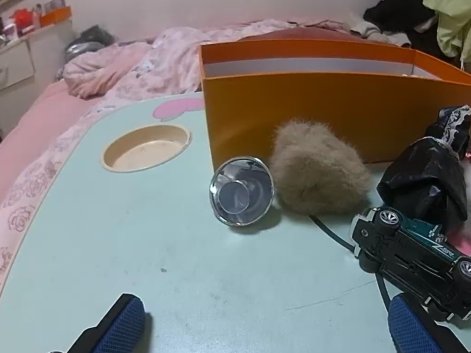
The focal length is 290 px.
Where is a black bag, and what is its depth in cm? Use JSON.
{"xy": [431, 176], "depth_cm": 12.2}
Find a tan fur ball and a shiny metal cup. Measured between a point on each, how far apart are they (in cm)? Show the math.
Tan fur ball: pixel (317, 176), depth ≈ 13.7 cm
Shiny metal cup: pixel (242, 197), depth ≈ 13.8 cm
Gap across the image ≈ 3.7 cm
Depth gap = 13.8 - 13.7 = 0.1 cm
Total distance = √(gap across the image² + depth gap²) = √(3.7² + 0.1²) = 3.7 cm
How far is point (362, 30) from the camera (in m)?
1.09
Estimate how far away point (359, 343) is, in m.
0.10
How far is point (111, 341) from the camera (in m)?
0.08
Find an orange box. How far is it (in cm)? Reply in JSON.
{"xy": [342, 115], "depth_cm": 16.1}
